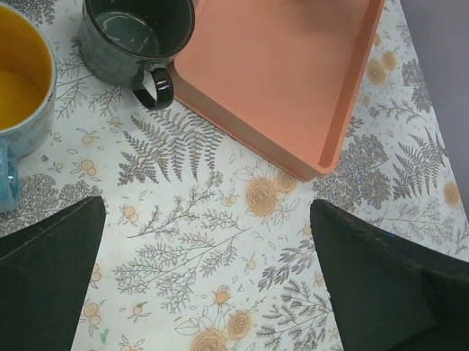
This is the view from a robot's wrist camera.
Is 10 cm more than the distance from the fingertips to the dark mug @ (137,23)?
(A) No
(B) Yes
Answer: A
Is the pink tray @ (271,65) rightward of where the gripper currently is?
(A) Yes
(B) No
Answer: A
gripper pushed 40 cm where it points... still short of the pink tray @ (271,65)?
(A) Yes
(B) No
Answer: B
